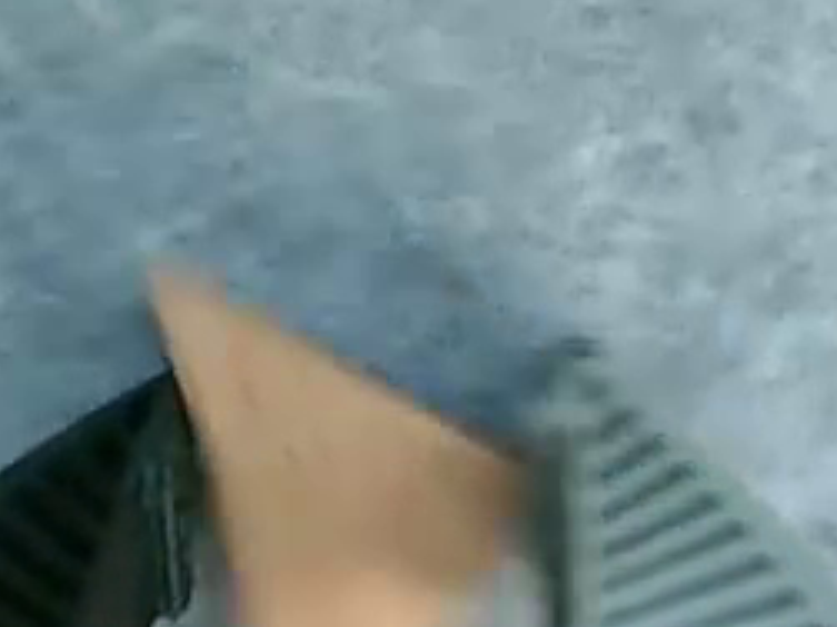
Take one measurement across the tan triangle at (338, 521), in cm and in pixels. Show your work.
Actual size ≈ 2.5 cm
Edges: (225, 549), (526, 475)
Apparent size = √((526 - 225)² + (549 - 475)²) = 310 px
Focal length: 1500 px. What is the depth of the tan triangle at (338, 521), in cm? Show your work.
Depth = focal length · actual size / apparent size = 1500 · 2.5 / 310 = 12.1 cm
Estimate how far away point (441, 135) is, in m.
0.12
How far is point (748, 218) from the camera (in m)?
0.12
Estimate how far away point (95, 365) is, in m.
0.12
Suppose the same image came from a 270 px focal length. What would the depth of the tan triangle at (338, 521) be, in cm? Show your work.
Depth = focal length · actual size / apparent size = 270 · 2.5 / 310 = 2.2 cm
